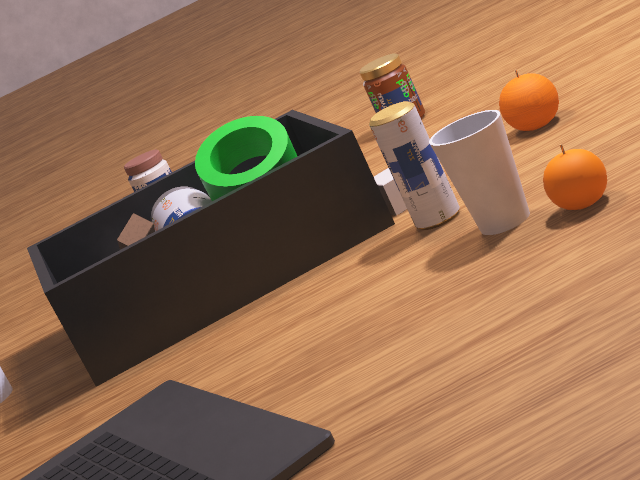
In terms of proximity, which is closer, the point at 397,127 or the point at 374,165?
the point at 397,127

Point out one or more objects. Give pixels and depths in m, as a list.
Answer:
- can (414, 165): 1.449 m

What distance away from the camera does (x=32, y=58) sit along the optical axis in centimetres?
473.4

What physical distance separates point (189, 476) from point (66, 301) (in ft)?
1.27

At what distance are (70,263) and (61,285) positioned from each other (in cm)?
25.1

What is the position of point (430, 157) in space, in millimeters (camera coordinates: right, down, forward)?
(118, -88, 1455)

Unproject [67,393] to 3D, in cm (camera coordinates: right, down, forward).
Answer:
(-28.0, 17.0, 150.9)

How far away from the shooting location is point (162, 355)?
4.873 feet

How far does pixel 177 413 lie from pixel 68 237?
0.49 m

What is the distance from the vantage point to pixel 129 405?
1.39 m

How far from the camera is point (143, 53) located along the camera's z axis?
4.09m

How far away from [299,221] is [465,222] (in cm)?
19.0

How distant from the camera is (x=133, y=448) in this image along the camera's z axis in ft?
4.08

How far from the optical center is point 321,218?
4.996ft

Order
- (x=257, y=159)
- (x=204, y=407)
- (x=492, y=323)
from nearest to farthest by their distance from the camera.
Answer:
(x=492, y=323) < (x=204, y=407) < (x=257, y=159)

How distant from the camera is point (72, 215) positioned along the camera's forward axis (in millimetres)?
2375

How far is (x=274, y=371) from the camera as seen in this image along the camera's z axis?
51.19 inches

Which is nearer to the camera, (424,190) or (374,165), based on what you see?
(424,190)
